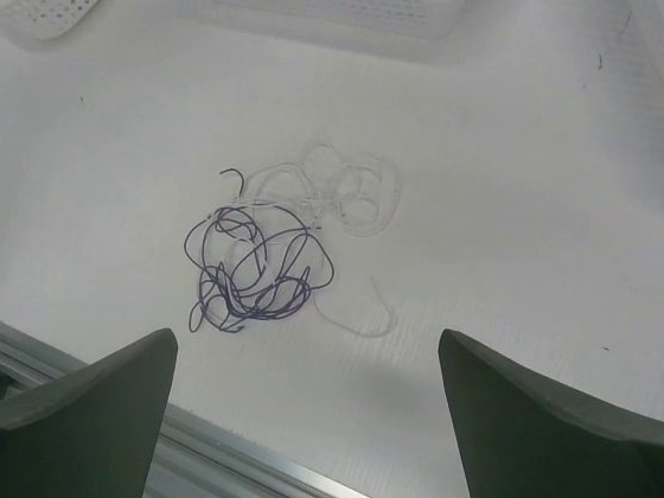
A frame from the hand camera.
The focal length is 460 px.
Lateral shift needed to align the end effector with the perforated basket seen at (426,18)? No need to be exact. 11 cm to the right
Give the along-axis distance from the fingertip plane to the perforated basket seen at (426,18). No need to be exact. 39 cm
